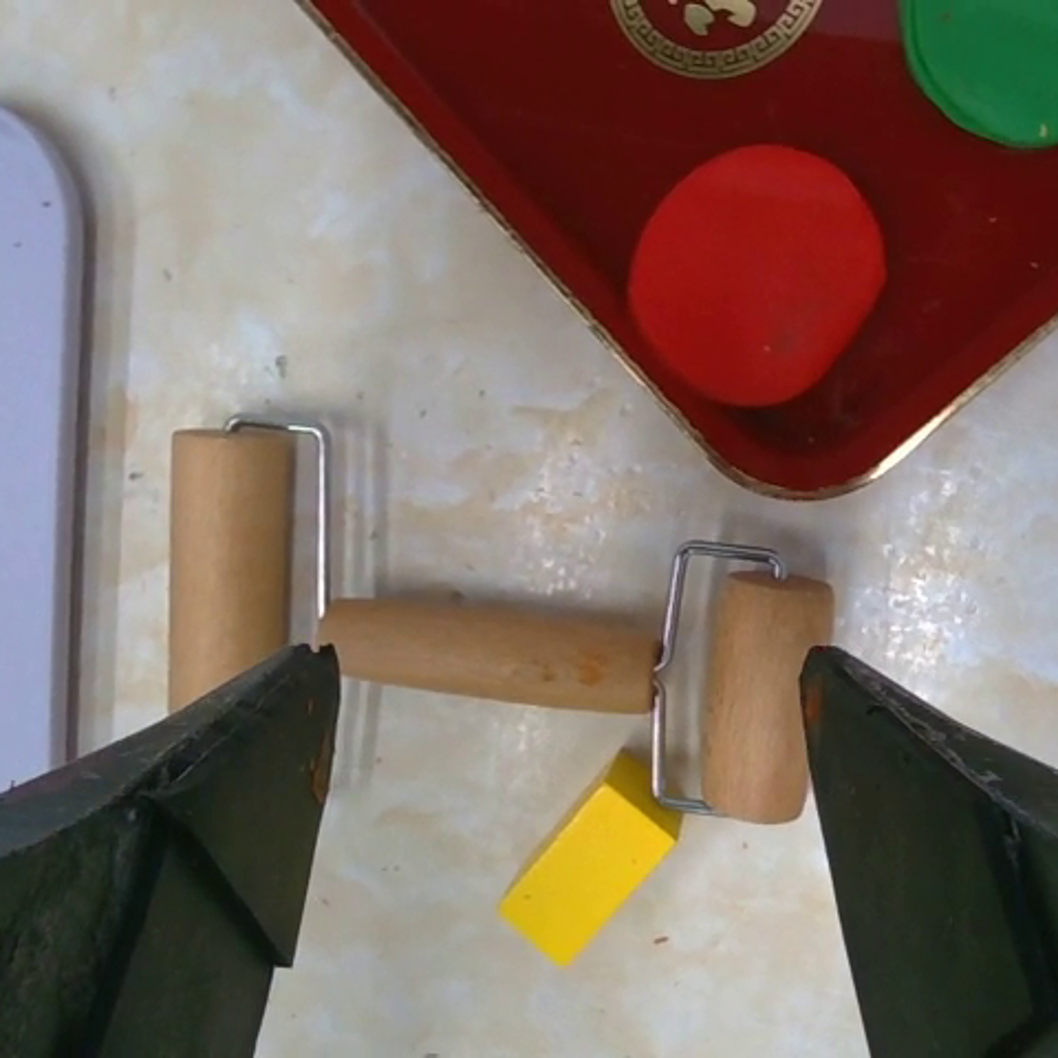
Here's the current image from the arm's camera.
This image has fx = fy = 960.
Please work out how wide the yellow block seen at (605, 849) is. Answer: ~1.0 inches.
Tell me the actual length of the yellow block seen at (605, 849). Answer: ~2.0 inches.
